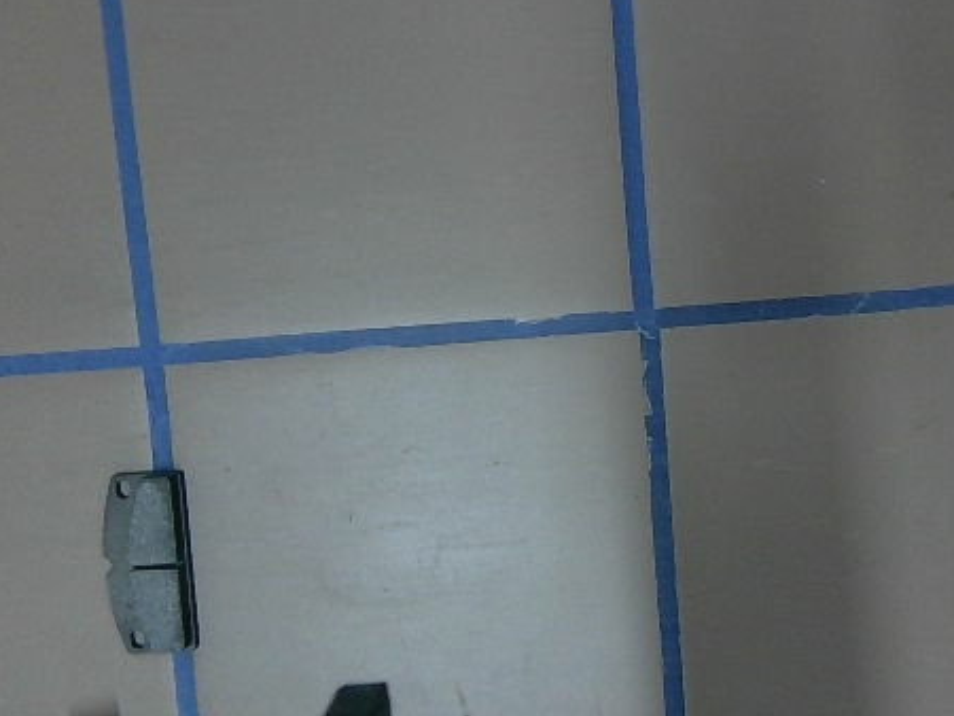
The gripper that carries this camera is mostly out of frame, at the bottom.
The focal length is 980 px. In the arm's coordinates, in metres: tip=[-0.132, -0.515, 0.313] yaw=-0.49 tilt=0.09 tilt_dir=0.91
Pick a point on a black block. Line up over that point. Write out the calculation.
Black block: pixel (147, 562)
Going straight down, the gripper lands at: (631, 447)
Gap right in the image ≈ -0.234 m
Gap up in the image ≈ -0.050 m
Image right, in the arm's axes = (cos(yaw), sin(yaw)) = (cos(-0.49), sin(-0.49)) = (0.882, -0.471)
Image up, in the arm's axes = (-sin(yaw), cos(yaw)) = (0.471, 0.882)
Move = gap right * image right + gap up * image up = -0.234 * (0.882, -0.471) + (-0.050) * (0.471, 0.882) = (-0.230, 0.066) m
New position = tip + move = (-0.132, -0.515) + (-0.230, 0.066) = (-0.362, -0.449) m
Distance to move = sqrt((-0.230)^2 + 0.066^2) = 0.239 m
Already lined up (within 0.02 m)? 0.239 >= 0.02, so no
